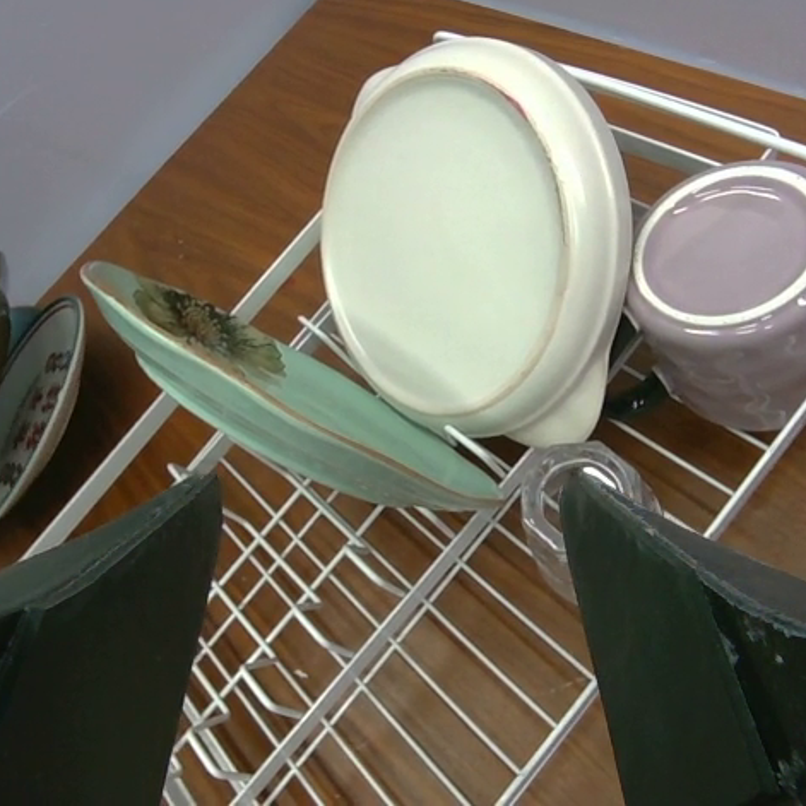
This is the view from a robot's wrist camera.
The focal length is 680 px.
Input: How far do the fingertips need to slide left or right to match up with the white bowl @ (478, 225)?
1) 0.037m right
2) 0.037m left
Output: 1)
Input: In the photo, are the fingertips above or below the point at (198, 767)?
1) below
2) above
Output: 2)
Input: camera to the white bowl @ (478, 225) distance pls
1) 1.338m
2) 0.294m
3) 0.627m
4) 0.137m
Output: 2)
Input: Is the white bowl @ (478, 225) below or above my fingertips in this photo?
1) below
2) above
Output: 2)
